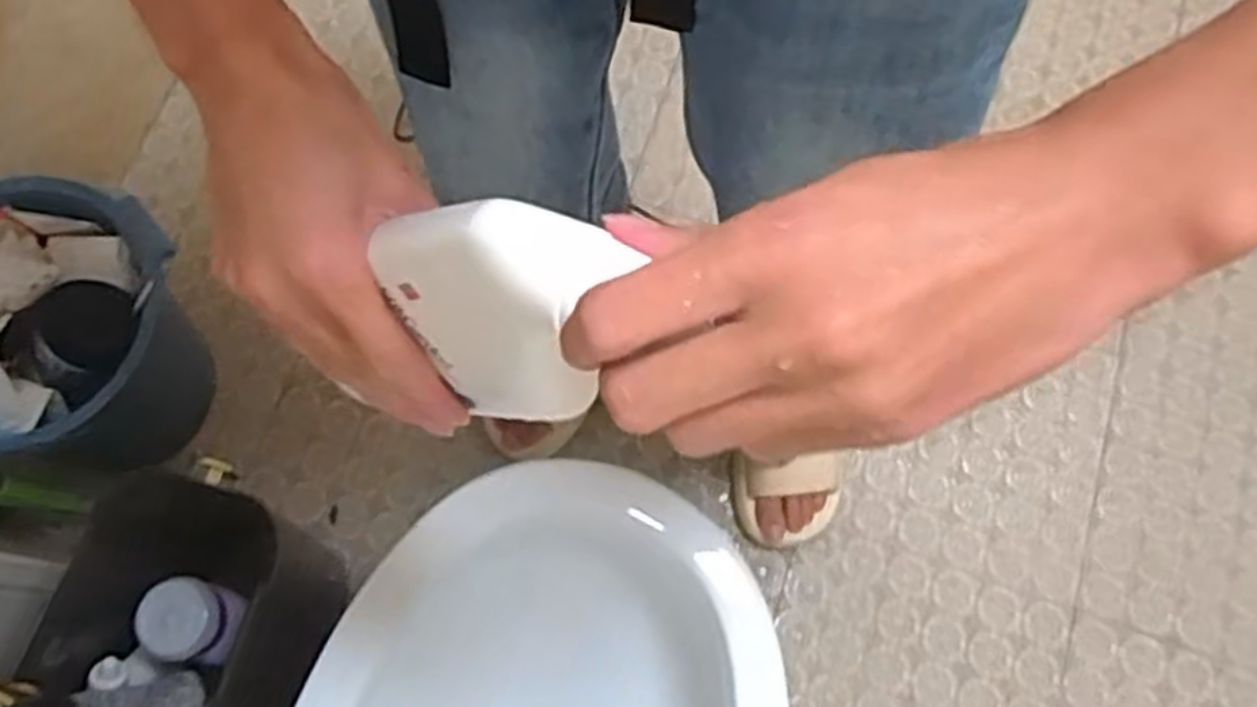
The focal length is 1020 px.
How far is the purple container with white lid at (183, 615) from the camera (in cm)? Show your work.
Edge pixels: (132, 621), (242, 621)
Real size ≈ 9.1 cm
Apparent size = 242 - 132 = 110 px
Distance = focal length * real size / apparent size = 1020 * 9.1 / 110 = 84.4 cm
